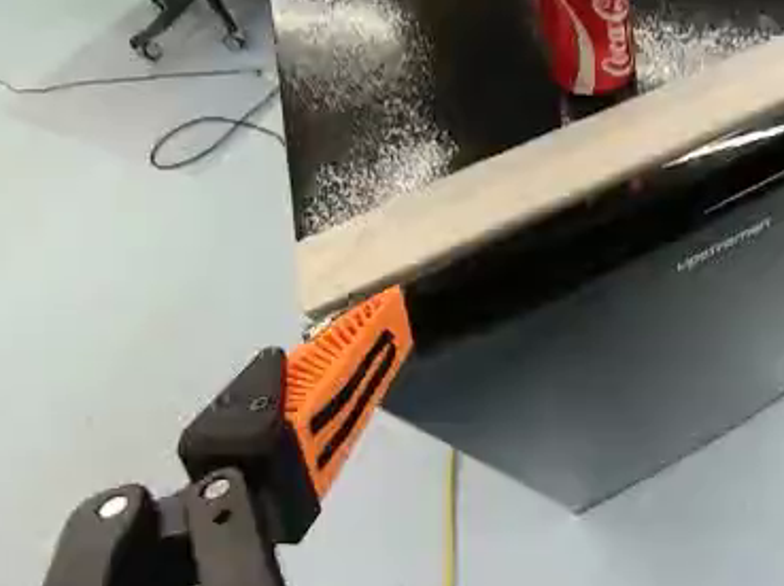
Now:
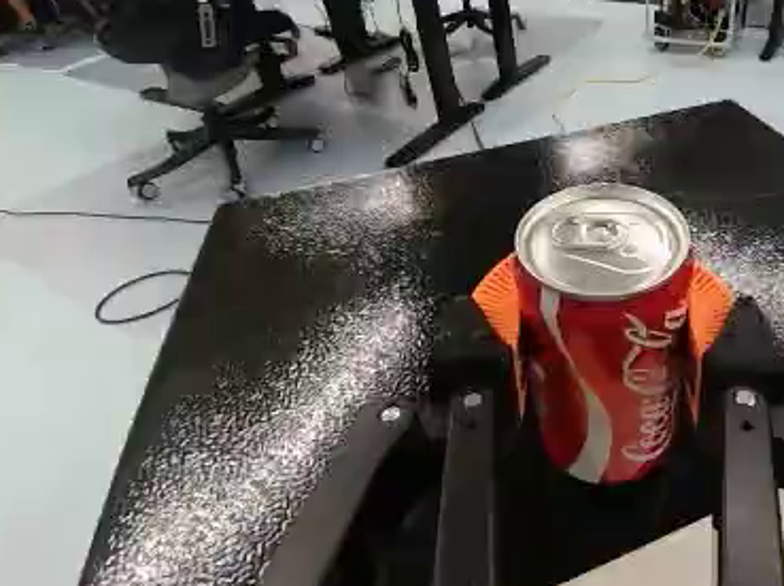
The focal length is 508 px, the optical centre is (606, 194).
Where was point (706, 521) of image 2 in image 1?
[657, 90]
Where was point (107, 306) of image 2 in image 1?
[159, 155]
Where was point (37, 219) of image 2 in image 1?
[59, 92]
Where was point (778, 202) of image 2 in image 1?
out of view
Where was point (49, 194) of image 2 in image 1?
[60, 68]
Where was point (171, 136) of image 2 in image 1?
out of view
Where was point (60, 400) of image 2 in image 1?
[152, 230]
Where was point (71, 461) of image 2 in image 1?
[182, 271]
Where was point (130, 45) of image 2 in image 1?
out of view
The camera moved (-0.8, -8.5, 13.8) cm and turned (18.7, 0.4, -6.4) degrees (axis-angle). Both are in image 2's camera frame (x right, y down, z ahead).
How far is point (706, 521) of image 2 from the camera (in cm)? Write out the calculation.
Same point in image 1: (657, 90)
Lens distortion: small
With the camera's turn undone = (657, 90) rotated by (-18.7, -0.4, 6.4) degrees = (655, 263)
Parallax in y = 263 - 521 = -258 px
Pixels from centre = 263 - 194 = 69 px
Depth = (focal length * move down - pixels from centre * move ahead) / parallax = (508 * (-8.5) - 69 * 13.8) / (-258) = (-4318 - 952.2) / (-258) = -5270.2 / (-258) = 20.4 cm
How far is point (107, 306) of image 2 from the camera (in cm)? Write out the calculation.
Same point in image 1: (159, 155)
Lens distortion: too large to triangulate
Depth ≈ 136.9 cm
